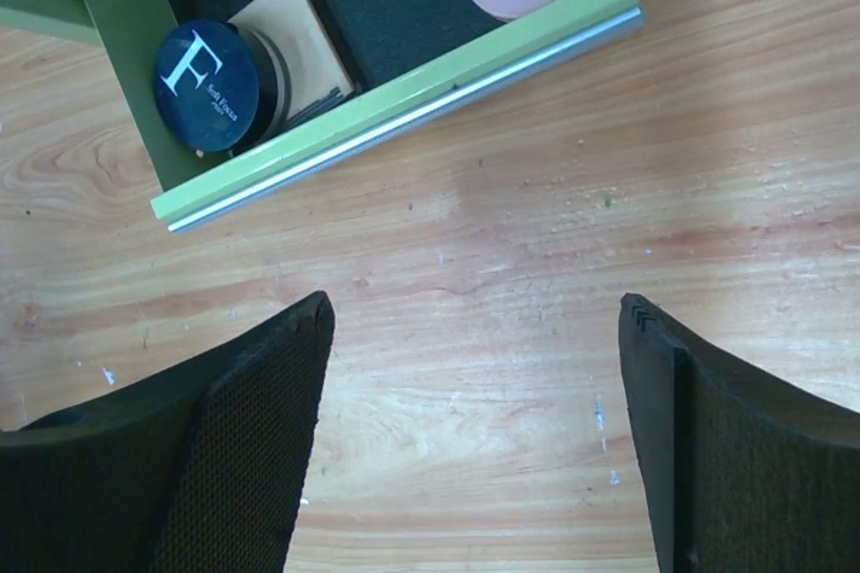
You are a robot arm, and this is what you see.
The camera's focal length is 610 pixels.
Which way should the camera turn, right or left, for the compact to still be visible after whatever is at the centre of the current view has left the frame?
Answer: left
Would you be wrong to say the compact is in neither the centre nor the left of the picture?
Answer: yes
